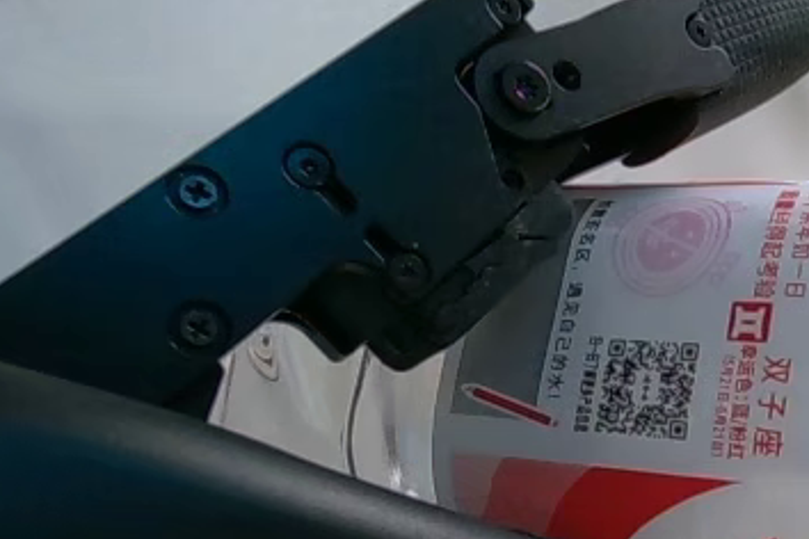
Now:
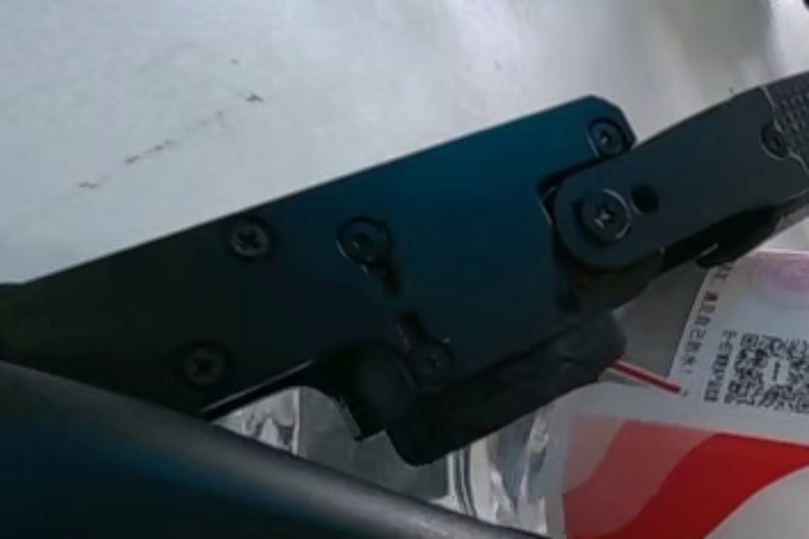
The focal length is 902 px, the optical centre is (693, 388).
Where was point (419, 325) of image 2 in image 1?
moved
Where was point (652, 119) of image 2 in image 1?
out of view
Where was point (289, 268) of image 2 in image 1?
on the gripper
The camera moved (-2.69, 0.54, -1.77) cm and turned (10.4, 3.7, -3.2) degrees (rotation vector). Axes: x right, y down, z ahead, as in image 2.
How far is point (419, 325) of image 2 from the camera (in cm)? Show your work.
In image 1: it moved, so can't triangulate
Depth by eye ~ 8.0 cm
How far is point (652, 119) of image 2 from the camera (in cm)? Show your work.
In image 1: out of view, so can't triangulate
Depth by eye ~ 29.0 cm
